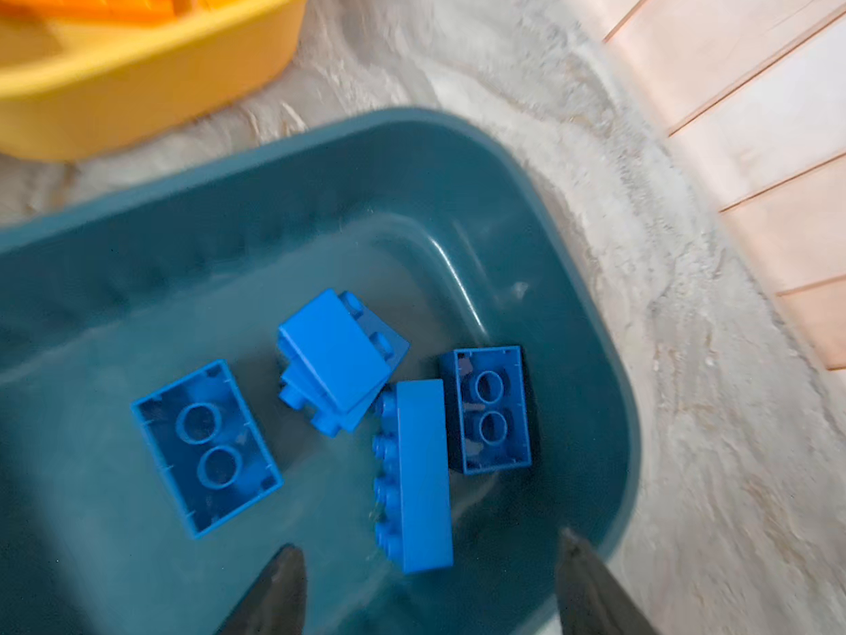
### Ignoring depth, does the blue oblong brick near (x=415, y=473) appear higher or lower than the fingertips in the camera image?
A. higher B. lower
A

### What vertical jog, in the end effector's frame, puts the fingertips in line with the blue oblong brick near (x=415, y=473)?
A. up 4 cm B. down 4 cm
B

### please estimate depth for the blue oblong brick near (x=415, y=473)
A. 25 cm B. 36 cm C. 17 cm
C

